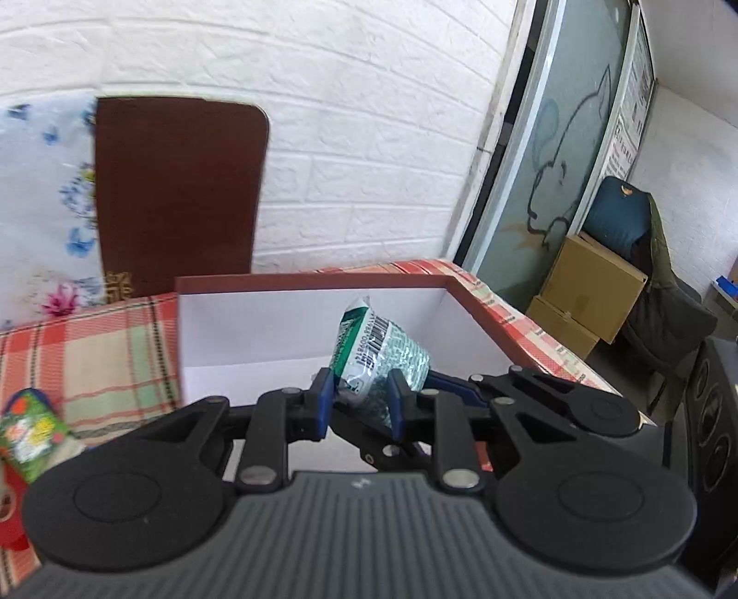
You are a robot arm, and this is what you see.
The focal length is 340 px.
how far away is pixel column 225, row 424 from the camera in this shot
Report lengths in centimetres. No need to be exact. Return JSON. -> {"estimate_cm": 9}
From this vantage point, how far off is the brown box at pixel column 323, row 280 in centimetres? No need to be exact. Return JSON. -> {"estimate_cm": 30}
Camera distance of the green packet at pixel column 381, row 357 in centimetres? No need to be exact. Return JSON. -> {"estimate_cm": 15}
Depth estimate for pixel column 598, row 54, please. Report lengths in centimetres. No need to be exact. Return JSON. -> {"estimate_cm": 74}
depth of pixel column 251, row 333
Report lengths in centimetres. No need to be exact. Return JSON. -> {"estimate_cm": 30}
Which has the larger distance to the camera, pixel column 178, row 429 or pixel column 514, row 343? Return JSON. -> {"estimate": "pixel column 514, row 343"}
What's the camera depth reading for pixel column 109, row 203 in centimetres? No need to be exact. Return JSON. -> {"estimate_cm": 28}
Measure how far the green packet at pixel column 381, row 357 and pixel column 225, row 424 are from each other. Report lengths in centimetres. No need to be exact. Return JSON. -> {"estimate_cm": 8}
